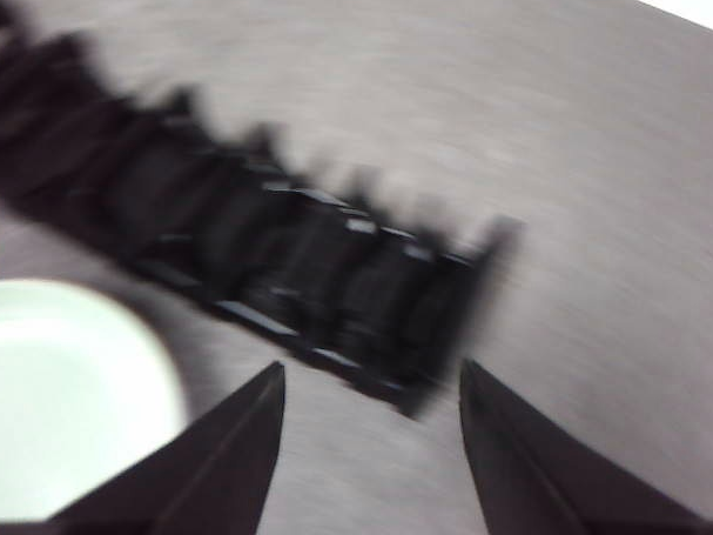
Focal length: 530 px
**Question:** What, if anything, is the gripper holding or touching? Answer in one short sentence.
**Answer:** The gripper's fingers are open and don't appear to be holding anything.

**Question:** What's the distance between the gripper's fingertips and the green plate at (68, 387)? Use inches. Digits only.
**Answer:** 10.7

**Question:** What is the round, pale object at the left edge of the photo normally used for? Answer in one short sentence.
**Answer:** It looks like a plate, which is normally used for serving food.

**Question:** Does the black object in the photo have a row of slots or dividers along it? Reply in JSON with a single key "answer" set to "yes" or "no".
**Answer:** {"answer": "yes"}

